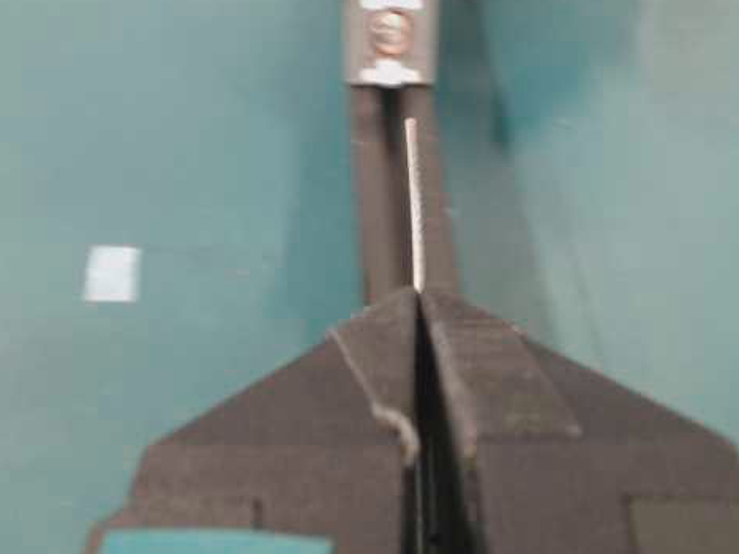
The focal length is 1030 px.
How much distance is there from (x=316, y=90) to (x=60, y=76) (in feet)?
0.24

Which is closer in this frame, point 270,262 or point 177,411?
point 177,411

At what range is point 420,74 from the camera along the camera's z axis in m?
0.24

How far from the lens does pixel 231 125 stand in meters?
0.29

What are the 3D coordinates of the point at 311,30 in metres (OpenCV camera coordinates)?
(-0.018, -0.076, 0.318)

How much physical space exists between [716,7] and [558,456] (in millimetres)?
289

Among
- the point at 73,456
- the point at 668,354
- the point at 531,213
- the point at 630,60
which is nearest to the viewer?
the point at 73,456

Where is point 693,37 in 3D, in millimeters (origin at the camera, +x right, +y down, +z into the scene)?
(103, -76, 323)

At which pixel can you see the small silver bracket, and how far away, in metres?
(393,30), 0.234 metres

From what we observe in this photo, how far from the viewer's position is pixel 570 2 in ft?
1.09

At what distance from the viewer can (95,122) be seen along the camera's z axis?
0.29m

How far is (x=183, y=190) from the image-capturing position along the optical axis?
0.27m

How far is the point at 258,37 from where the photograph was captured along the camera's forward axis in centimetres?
31.4

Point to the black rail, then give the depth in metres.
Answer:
(389,229), 0.213 metres

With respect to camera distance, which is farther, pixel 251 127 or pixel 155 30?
pixel 155 30

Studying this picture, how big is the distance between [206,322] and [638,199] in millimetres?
119

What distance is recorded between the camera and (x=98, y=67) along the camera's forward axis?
30.2cm

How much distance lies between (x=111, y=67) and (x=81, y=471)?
13.5 centimetres

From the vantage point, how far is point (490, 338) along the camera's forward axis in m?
0.12
